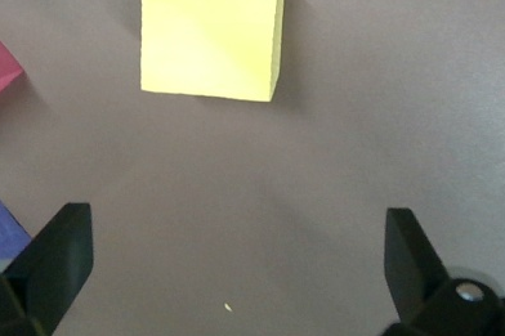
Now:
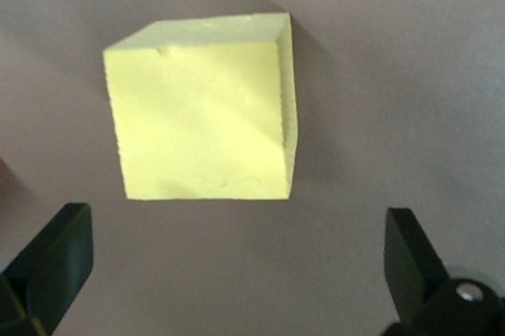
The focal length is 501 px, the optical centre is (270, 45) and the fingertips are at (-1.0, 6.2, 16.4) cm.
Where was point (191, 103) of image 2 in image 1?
[205, 18]
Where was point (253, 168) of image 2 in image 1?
[245, 73]
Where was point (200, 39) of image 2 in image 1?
out of view
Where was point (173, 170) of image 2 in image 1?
[182, 69]
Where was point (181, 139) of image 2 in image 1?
[192, 44]
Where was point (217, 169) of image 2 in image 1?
[216, 73]
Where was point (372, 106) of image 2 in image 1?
[344, 56]
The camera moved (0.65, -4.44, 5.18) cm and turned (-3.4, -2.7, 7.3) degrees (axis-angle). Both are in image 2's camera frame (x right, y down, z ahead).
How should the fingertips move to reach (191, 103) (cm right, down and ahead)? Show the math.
Match in image 1: (205, 18)
Lens distortion: small
Corrected for the turn = (205, 18) rotated by (3.4, 2.7, -7.3) degrees = (224, -5)
Disparity in y = -5 - 103 = -108 px
Pixels from centre = -5 - 45 = -50 px
Depth = (focal length * move down - pixels from centre * move ahead) / disparity = (501 * (-4.44) - (-50) * 5.18) / (-108) = (-2224.44 - (-259)) / (-108) = -1965.44 / (-108) = 18.2 cm
Right of the camera = (x - centre x) * depth / focal length = (191 - 270) * 18.2 / 501 = -2.9 cm
Down from the camera = (y - centre y) * depth / focal length = (103 - 45) * 18.2 / 501 = 2.1 cm
Offset = (right, down, depth) - fingertips = (-2.9, 2.1, 18.2) - (-1.0, 6.2, 16.4) = (-1.9, -4.1, 1.8) cm
Between the fingers? no
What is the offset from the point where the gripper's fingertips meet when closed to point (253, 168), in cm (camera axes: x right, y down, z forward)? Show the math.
Match in image 1: (245, 73)
Lens distortion: small
Corrected for the turn = (245, 73) rotated by (3.4, 2.7, -7.3) degrees = (270, 45)
Disparity in y = 45 - 168 = -123 px
Pixels from centre = 45 - 45 = 0 px
Depth = (focal length * move down - pixels from centre * move ahead) / disparity = (501 * (-4.44) - 0 * 5.18) / (-123) = (-2224.44 - 0) / (-123) = -2224.44 / (-123) = 18.1 cm
Right of the camera = (x - centre x) * depth / focal length = (253 - 270) * 18.1 / 501 = -0.6 cm
Down from the camera = (y - centre y) * depth / focal length = (168 - 45) * 18.1 / 501 = 4.4 cm
Offset = (right, down, depth) - fingertips = (-0.6, 4.4, 18.1) - (-1.0, 6.2, 16.4) = (0.4, -1.8, 1.7) cm
Between the fingers? no
